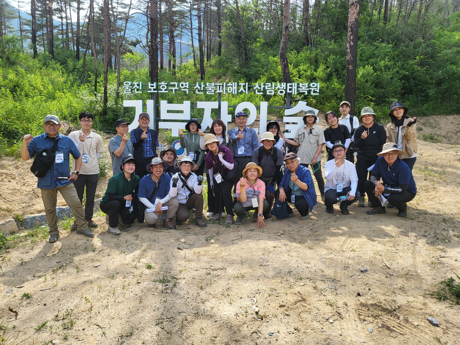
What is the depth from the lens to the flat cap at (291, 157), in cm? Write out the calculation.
Edges: (283, 159), (297, 155)
Physical size across the line of sight ~ 21.3 cm
Size in pixels = sqrt((297 - 283)**2 + (159 - 155)**2) = 15 px
Focal length ~ 350 px
Distance = focal length * physical size / size in pixels = 350 * 21.3 / 15 = 497.0 cm
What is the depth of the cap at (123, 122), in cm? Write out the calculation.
Edges: (115, 125), (130, 123)
Physical size across the line of sight ~ 23.2 cm
Size in pixels = sqrt((130 - 115)**2 + (125 - 123)**2) = 15 px
Distance = focal length * physical size / size in pixels = 350 * 23.2 / 15 = 541.3 cm
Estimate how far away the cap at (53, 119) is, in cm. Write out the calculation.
Edges: (43, 119), (59, 120)
Physical size across the line of sight ~ 21.2 cm
Size in pixels = sqrt((59 - 43)**2 + (120 - 119)**2) = 16 px
Distance = focal length * physical size / size in pixels = 350 * 21.2 / 16 = 463.8 cm
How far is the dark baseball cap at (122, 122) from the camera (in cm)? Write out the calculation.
Edges: (115, 125), (129, 123)
Physical size across the line of sight ~ 23.2 cm
Size in pixels = sqrt((129 - 115)**2 + (125 - 123)**2) = 14 px
Distance = focal length * physical size / size in pixels = 350 * 23.2 / 14 = 580.0 cm
